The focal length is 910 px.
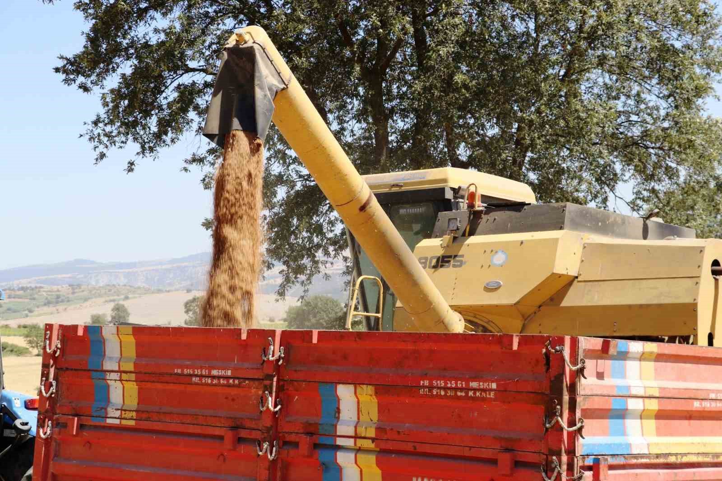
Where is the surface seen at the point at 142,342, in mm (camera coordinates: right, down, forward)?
(-1257, 587, 5246)

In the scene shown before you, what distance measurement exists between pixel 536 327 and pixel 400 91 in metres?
11.8

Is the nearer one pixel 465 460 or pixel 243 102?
pixel 465 460

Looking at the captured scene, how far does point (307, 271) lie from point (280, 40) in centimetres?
533

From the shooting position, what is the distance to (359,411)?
180 inches

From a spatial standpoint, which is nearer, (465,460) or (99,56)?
(465,460)

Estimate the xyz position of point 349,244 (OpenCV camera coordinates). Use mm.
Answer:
(-102, 35, 8383)

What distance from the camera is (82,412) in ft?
17.6

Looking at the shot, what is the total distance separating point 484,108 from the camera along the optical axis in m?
16.7

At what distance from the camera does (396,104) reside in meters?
18.0

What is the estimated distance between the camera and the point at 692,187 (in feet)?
61.0

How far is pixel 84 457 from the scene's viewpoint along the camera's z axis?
210 inches

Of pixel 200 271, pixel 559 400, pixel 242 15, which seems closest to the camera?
pixel 559 400

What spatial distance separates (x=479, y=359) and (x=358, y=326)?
1458 cm

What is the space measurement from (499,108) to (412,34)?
91.2 inches

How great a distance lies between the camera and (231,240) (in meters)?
5.41

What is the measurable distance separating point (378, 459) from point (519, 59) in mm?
13268

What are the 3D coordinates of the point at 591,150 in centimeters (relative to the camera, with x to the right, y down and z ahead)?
(432, -168, 1709)

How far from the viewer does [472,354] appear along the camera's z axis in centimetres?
432

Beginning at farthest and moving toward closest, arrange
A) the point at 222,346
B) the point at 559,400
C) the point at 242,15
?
the point at 242,15 > the point at 222,346 > the point at 559,400

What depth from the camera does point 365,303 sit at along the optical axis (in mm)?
8266

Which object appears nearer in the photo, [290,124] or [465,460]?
[465,460]

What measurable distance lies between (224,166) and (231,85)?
472 millimetres
